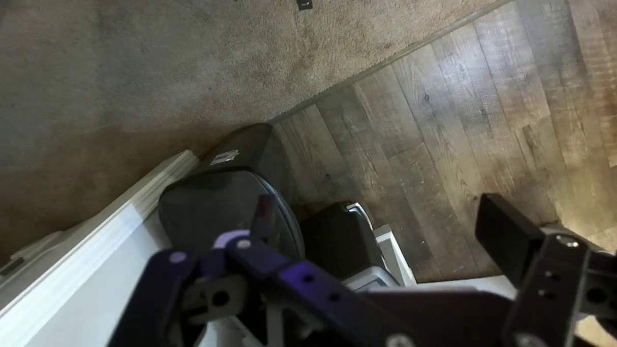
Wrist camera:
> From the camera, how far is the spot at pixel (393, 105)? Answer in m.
Approx. 1.426 m
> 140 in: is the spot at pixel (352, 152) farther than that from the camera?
No
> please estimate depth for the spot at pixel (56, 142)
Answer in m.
Approx. 1.455 m
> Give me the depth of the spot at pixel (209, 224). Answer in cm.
Approx. 88.0 cm
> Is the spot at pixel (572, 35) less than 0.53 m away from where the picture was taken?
No
